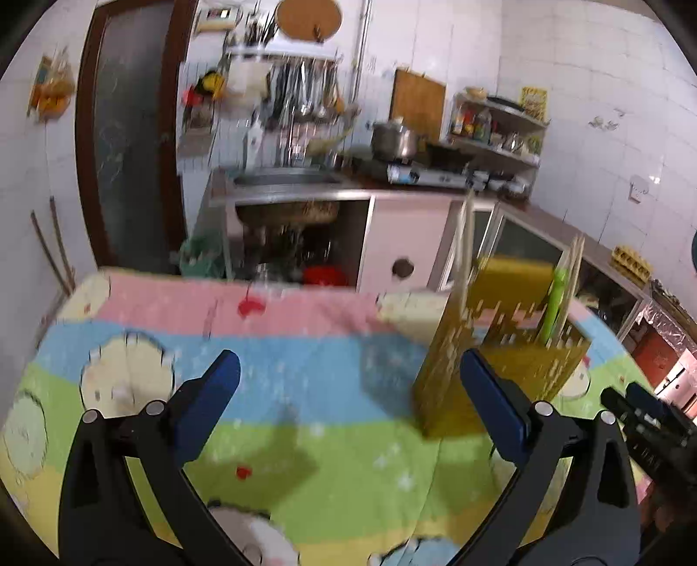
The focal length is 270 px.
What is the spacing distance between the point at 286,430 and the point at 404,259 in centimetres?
125.9

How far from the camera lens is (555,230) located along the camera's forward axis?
1116 mm

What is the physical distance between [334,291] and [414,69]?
5.523 feet

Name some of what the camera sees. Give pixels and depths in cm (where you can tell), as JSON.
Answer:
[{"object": "olive-yellow perforated utensil holder", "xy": [501, 348], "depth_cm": 16.7}, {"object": "pot", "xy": [392, 139], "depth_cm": 114.5}, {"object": "cartoon-print tablecloth", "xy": [270, 348], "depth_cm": 29.7}, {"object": "dark door", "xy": [126, 144]}, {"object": "green utensil", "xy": [556, 301], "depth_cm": 22.5}, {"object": "steel sink", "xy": [288, 181], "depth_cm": 101.6}]

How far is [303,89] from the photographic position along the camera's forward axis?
3.522 ft

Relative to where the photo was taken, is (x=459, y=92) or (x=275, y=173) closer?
(x=275, y=173)

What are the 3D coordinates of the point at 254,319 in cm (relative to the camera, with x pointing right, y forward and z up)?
(-12.3, 33.3, -5.5)

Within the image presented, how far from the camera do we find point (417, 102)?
56.09 inches

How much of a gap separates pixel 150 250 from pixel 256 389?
1.466m

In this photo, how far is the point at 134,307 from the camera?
0.994 feet

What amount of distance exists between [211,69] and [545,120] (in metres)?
2.165

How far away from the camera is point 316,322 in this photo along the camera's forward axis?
342 millimetres

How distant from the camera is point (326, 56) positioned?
3.386 feet

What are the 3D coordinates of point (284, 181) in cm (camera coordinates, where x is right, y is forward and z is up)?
(-26.0, 102.3, 38.8)

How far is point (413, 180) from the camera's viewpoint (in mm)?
1147

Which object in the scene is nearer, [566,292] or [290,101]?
[566,292]

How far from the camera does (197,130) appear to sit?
0.904 metres

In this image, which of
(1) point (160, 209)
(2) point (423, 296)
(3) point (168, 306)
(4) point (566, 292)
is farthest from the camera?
(1) point (160, 209)
